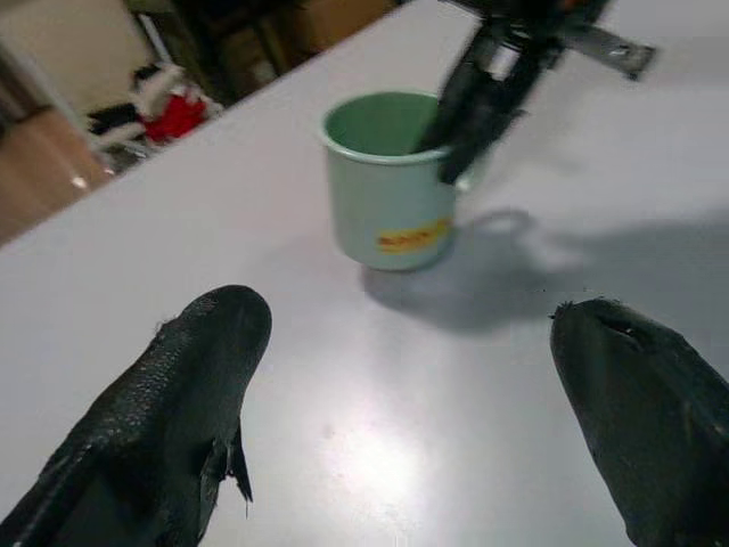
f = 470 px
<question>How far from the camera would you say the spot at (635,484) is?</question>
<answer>7.3 centimetres.</answer>
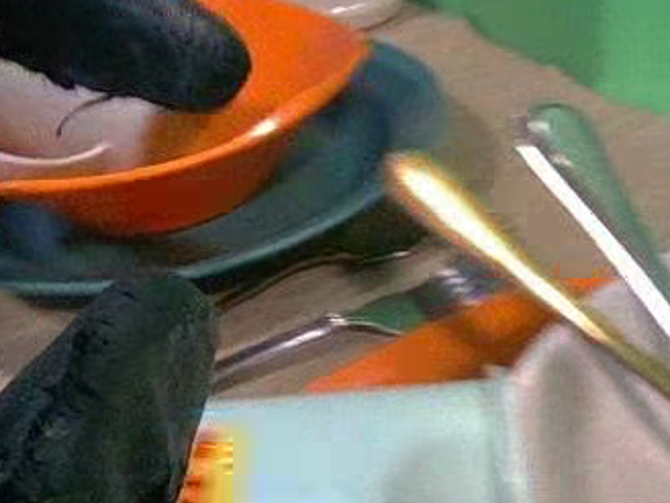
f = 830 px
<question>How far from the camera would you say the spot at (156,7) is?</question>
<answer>13.2 centimetres.</answer>
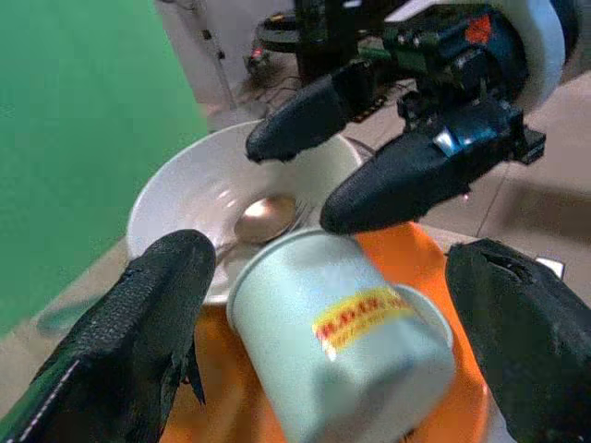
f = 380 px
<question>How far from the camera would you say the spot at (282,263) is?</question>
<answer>18.2 centimetres.</answer>
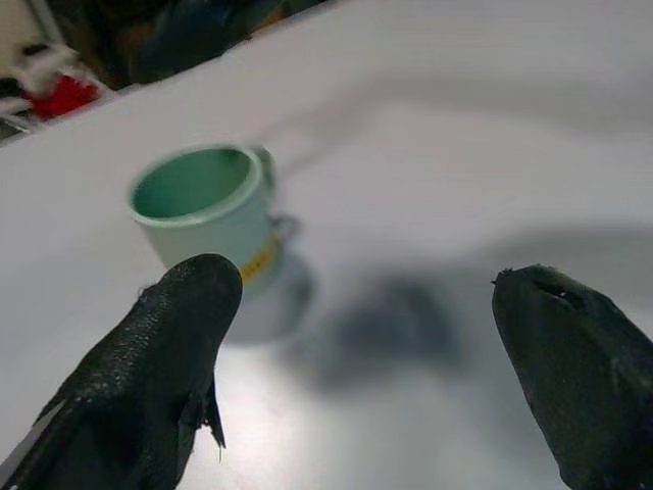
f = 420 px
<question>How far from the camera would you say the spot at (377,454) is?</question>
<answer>21.0 centimetres.</answer>
